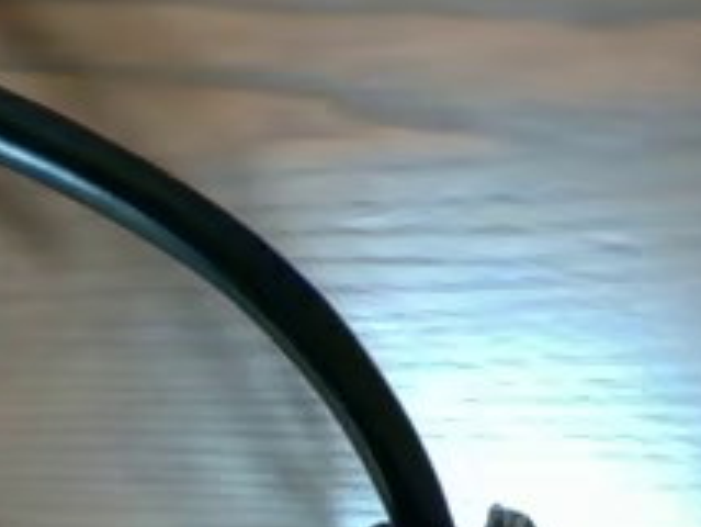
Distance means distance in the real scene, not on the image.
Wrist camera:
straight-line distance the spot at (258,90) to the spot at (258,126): 0.7 centimeters
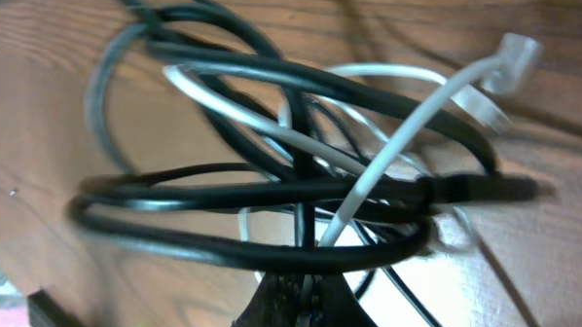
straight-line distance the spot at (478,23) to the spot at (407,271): 14.4 centimeters
